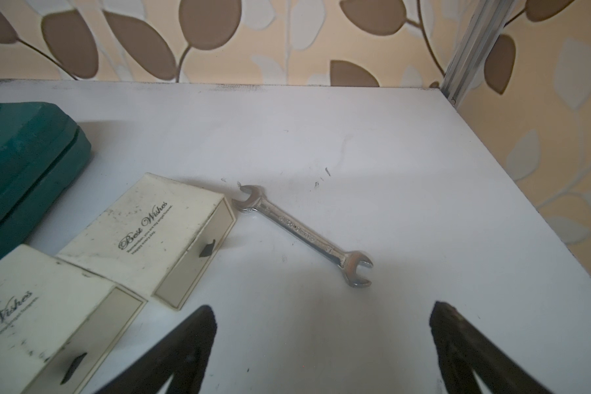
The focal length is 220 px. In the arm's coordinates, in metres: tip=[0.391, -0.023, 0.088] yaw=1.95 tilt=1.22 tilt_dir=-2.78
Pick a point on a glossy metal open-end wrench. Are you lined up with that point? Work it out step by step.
Glossy metal open-end wrench: at (299, 233)
Where the gripper would land if lowered straight down: (312, 354)
Gap right in the picture ≈ -0.014 m
Gap up in the picture ≈ 0.084 m
Picture right, in the arm's axes = (cos(yaw), sin(yaw)) = (cos(1.95), sin(1.95)) = (-0.370, 0.929)
Picture up, in the arm's axes = (-sin(yaw), cos(yaw)) = (-0.929, -0.370)
Move = gap right × picture right + gap up × picture up = -0.014 × (-0.370, 0.929) + 0.084 × (-0.929, -0.370) = (-0.073, -0.044) m
New position = tip + move = (0.391, -0.023) + (-0.073, -0.044) = (0.318, -0.067) m
Length of the move = √((-0.073)² + (-0.044)²) = 0.085 m
Lined up (within 0.02 m)? 0.085 ≥ 0.02, so no
